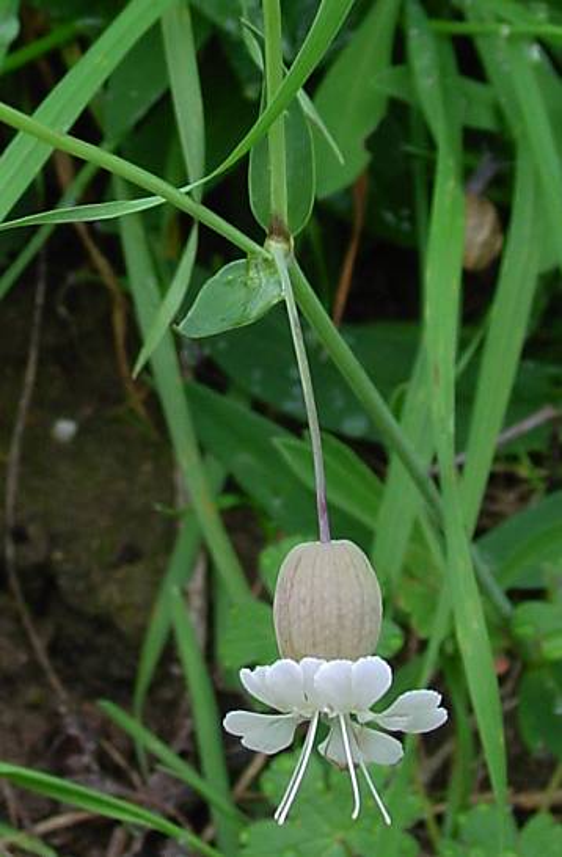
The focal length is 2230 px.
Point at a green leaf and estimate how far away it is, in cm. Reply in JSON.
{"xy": [503, 333], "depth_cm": 33.6}
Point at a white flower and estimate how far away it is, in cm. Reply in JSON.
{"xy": [338, 711], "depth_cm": 24.8}
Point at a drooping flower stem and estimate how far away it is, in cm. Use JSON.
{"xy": [305, 383], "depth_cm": 25.6}
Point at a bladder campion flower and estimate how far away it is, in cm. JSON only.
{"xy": [328, 641], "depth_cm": 25.0}
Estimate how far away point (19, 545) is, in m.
0.385
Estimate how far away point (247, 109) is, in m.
0.363
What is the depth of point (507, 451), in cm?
37.7
